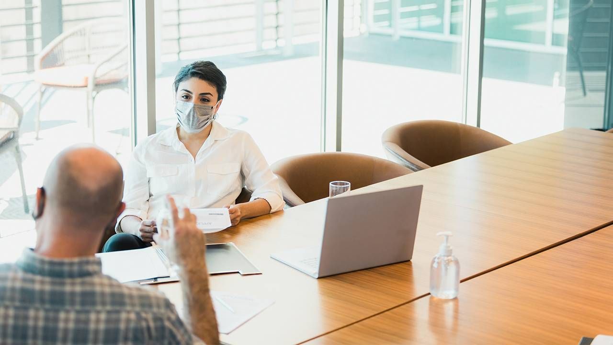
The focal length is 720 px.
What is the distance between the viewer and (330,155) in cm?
367

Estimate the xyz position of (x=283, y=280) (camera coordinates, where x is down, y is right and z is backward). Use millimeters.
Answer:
(320, -67, -2139)

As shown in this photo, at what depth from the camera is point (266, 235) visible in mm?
2535

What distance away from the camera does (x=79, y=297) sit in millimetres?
1318

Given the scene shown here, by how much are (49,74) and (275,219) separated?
5.02ft

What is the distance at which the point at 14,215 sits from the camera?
11.6 feet

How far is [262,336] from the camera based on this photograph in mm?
1790

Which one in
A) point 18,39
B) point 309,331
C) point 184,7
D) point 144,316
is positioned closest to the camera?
point 144,316

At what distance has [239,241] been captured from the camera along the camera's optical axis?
2.46 metres

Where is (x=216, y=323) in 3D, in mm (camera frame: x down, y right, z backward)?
(341, -203, -1630)

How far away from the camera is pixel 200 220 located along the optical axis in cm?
252

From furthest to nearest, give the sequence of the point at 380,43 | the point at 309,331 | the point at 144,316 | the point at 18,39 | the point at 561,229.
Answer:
the point at 380,43
the point at 18,39
the point at 561,229
the point at 309,331
the point at 144,316

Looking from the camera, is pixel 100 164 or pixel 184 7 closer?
pixel 100 164

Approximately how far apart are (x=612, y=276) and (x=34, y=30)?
2.71 m

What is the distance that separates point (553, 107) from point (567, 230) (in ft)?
13.7

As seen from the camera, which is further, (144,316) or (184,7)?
(184,7)

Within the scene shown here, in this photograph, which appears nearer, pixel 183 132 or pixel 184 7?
pixel 183 132

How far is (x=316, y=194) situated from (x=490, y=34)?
3229 millimetres

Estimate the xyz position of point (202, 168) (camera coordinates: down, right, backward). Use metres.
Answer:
(-0.01, -0.42, -2.95)

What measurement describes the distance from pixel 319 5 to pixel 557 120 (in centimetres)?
291

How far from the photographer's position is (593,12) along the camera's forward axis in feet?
21.0

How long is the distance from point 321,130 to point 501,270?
2.84 m

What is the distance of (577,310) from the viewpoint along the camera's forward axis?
198 centimetres
